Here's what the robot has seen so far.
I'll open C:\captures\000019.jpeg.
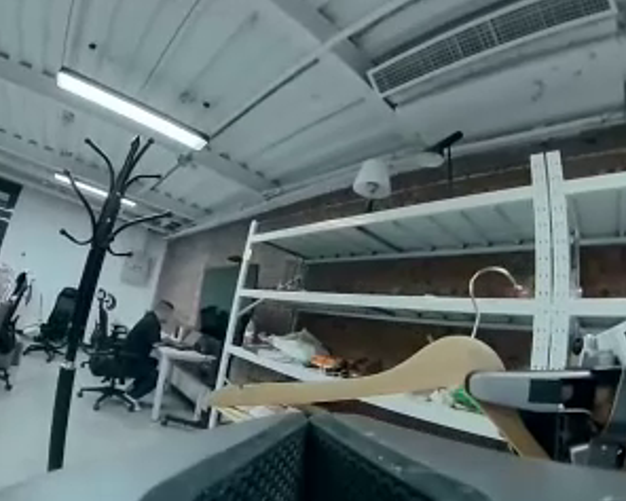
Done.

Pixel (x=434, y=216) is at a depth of 1.48 m.
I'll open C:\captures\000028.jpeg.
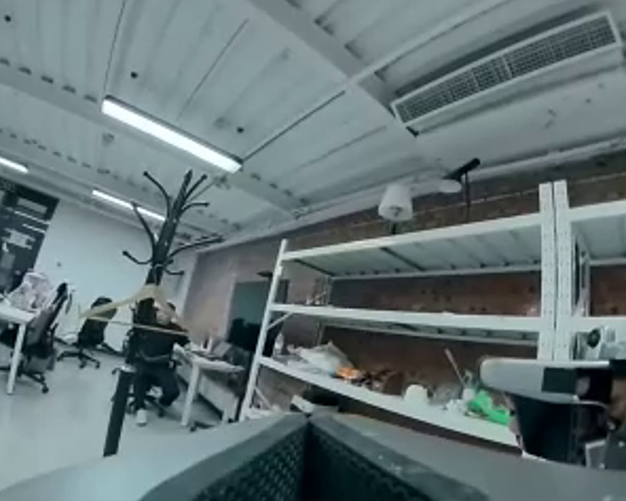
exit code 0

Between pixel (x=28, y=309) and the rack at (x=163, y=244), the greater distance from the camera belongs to pixel (x=28, y=309).
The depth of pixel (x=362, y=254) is 2.14 m.
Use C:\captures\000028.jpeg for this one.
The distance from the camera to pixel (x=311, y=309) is 2.14 m.
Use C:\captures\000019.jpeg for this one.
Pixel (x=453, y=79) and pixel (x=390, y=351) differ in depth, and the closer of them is pixel (x=453, y=79).
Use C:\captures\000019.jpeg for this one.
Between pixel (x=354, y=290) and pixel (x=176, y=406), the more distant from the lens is pixel (x=176, y=406).
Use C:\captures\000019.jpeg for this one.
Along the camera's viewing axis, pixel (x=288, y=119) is 2.60 m out.
